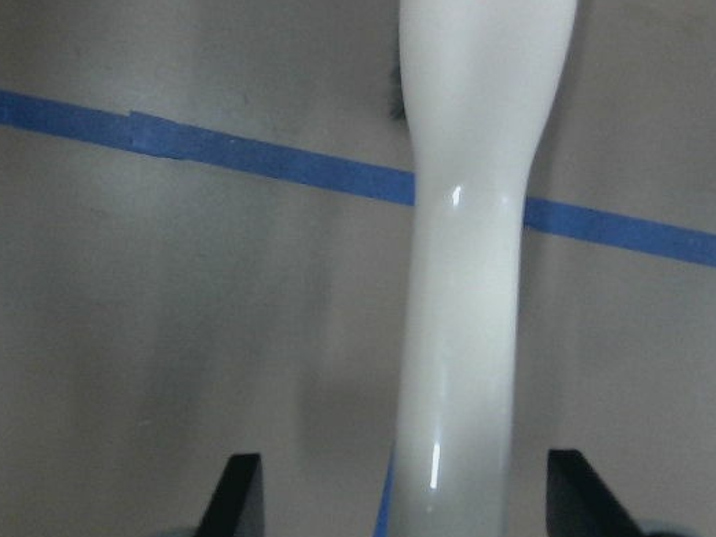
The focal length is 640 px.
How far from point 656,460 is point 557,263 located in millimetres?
75

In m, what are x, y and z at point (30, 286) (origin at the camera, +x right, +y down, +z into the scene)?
(-0.099, 0.005, 0.192)

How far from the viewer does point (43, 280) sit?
192 millimetres

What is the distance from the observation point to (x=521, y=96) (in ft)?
0.426

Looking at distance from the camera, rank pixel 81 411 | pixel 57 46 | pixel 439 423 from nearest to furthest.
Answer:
pixel 439 423 < pixel 57 46 < pixel 81 411

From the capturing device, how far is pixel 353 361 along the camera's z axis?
0.200 metres

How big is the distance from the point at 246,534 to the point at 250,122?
0.111 meters

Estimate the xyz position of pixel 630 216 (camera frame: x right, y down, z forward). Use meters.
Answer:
(0.083, -0.016, 0.195)

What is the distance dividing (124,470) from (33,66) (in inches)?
4.94

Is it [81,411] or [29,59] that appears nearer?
[29,59]

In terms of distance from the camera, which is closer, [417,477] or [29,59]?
[417,477]

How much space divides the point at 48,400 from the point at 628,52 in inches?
8.05

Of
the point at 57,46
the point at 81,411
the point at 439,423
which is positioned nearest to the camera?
the point at 439,423

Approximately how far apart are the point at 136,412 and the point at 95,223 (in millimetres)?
60

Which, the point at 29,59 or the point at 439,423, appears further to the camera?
the point at 29,59

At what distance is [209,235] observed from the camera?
191 millimetres

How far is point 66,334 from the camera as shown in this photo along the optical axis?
0.640 ft

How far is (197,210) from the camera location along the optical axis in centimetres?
19.0

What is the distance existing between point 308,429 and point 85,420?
0.228 feet

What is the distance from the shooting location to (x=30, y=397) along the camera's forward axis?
0.651 ft

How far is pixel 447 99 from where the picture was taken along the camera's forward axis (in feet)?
0.432

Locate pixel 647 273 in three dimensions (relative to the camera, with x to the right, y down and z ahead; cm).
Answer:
(9.0, 0.2, 19.8)

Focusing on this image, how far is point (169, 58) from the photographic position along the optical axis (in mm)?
181
